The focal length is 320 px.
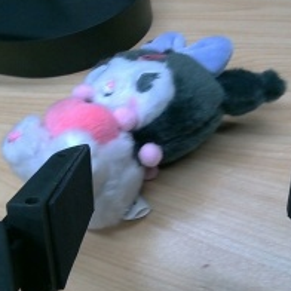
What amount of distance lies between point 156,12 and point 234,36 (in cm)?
8.3

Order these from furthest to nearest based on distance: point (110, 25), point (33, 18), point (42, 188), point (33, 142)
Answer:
point (33, 18)
point (110, 25)
point (33, 142)
point (42, 188)

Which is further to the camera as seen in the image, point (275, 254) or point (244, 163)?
point (244, 163)

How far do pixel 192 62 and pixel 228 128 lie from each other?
1.99 inches

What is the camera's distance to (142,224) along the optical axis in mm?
147

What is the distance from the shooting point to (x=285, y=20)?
0.25 m

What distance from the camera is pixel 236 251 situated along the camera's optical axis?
0.13 m

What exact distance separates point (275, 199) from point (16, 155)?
0.11m

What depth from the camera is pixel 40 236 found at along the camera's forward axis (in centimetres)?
6.8

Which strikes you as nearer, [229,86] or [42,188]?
[42,188]

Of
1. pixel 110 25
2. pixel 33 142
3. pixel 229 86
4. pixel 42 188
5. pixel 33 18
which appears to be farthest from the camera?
pixel 33 18

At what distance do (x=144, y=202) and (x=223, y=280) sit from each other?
0.157ft

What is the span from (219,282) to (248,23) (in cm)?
21.0

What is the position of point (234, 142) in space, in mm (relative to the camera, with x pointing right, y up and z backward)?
(48, 2, -173)

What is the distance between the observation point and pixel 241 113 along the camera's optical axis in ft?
0.51

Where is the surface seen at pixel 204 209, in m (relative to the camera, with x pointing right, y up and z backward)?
(0.027, -0.030, -0.147)

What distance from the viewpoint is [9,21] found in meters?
0.33

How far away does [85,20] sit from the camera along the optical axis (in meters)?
0.30

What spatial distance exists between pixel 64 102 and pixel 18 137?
0.073 feet

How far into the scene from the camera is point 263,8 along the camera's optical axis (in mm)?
272

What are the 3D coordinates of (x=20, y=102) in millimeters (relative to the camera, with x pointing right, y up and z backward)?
(-87, 29, -230)

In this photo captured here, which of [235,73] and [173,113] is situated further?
[235,73]

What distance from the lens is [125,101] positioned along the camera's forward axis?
0.14m
